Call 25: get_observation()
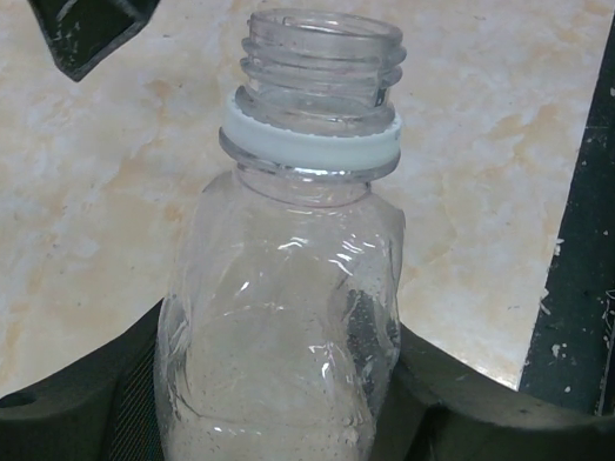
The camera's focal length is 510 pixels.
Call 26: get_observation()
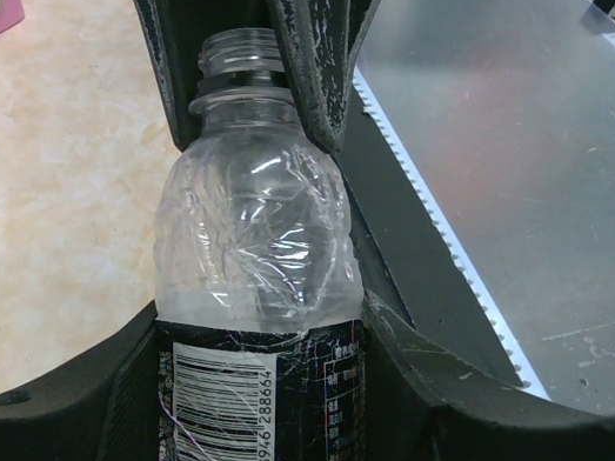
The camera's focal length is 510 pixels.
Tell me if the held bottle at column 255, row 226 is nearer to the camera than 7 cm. No
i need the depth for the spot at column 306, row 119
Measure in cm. 12.1
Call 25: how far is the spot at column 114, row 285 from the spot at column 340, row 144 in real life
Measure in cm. 23.5
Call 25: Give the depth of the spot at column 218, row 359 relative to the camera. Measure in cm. 8.8
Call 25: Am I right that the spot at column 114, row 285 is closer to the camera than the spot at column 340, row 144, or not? No
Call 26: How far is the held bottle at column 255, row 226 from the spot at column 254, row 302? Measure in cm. 1.7
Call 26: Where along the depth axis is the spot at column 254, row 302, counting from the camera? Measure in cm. 10.5
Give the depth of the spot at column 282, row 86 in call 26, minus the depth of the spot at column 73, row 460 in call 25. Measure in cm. 6.4
